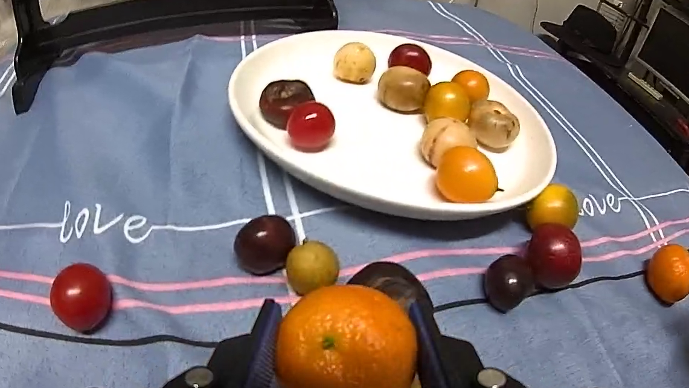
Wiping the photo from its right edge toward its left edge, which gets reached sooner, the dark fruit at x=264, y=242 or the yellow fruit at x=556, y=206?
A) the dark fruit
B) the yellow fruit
B)

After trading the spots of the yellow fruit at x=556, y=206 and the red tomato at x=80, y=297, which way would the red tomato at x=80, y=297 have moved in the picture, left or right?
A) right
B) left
A)

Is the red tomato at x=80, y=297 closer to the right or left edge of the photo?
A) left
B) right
A)

